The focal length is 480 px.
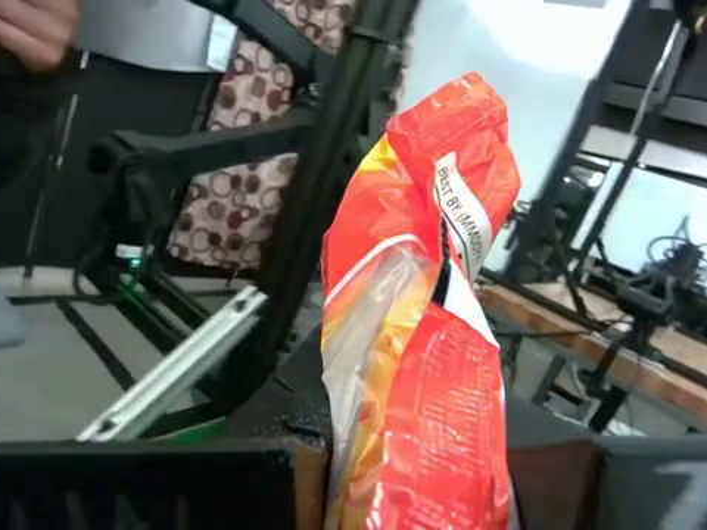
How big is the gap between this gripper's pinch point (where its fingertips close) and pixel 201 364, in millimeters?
256

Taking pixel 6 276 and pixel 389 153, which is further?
pixel 6 276

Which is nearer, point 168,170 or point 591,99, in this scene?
point 168,170

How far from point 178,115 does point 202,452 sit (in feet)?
7.835

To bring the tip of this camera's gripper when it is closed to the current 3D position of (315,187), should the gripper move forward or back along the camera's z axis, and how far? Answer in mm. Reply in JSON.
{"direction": "forward", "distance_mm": 223}

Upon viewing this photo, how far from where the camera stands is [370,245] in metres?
0.090

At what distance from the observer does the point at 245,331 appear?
350 millimetres

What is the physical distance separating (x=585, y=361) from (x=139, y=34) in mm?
1898

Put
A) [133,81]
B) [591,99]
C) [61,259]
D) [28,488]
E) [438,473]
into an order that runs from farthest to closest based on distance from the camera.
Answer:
[61,259]
[133,81]
[591,99]
[438,473]
[28,488]

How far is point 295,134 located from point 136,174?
366 millimetres

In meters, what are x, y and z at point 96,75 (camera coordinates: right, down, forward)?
(-1.031, -0.759, 1.863)

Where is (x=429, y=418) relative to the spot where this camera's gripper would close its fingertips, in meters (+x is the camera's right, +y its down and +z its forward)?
(0.005, 0.003, -0.043)

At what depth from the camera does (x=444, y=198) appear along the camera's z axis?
93 mm

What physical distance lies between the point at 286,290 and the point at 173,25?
192.6 cm

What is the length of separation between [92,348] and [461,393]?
215.5 cm

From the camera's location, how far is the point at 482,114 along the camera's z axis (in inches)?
3.98

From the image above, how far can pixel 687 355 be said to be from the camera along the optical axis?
52.39 inches

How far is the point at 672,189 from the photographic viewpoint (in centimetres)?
276.4

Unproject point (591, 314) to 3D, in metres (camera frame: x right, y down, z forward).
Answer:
(0.655, 0.136, 1.356)

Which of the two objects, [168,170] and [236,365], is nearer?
[236,365]

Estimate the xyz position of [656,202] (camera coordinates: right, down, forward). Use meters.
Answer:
(1.707, -0.354, 2.786)

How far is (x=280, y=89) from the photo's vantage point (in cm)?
231.0

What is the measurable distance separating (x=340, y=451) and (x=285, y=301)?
288 mm

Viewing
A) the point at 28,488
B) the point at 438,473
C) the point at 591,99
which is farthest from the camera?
the point at 591,99

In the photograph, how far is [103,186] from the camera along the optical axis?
471mm

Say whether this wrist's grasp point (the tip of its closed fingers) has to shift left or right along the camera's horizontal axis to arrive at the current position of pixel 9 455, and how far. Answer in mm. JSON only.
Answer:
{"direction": "left", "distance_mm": 30}

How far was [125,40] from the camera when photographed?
1.802 meters
